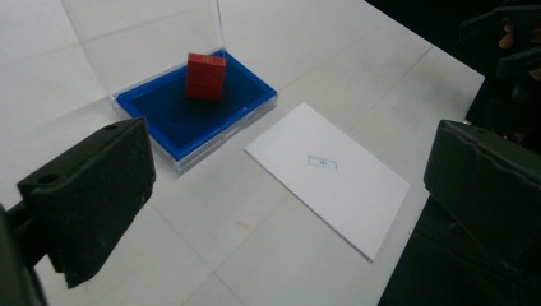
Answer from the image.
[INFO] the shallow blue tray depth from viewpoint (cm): 24.0
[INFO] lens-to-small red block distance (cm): 24.3
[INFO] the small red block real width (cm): 3.2
